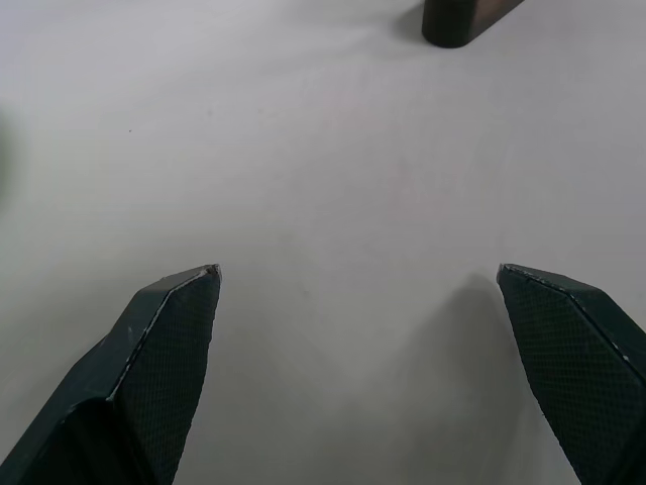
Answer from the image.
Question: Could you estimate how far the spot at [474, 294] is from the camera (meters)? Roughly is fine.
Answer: 0.10 meters

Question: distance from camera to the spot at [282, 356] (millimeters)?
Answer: 99 millimeters

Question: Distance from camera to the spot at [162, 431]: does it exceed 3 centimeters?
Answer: yes

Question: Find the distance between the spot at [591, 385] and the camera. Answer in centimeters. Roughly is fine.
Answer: 7 centimeters

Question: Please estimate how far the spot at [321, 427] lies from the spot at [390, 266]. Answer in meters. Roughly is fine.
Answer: 0.05 meters

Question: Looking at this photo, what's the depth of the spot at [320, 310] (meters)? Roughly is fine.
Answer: 0.11 meters

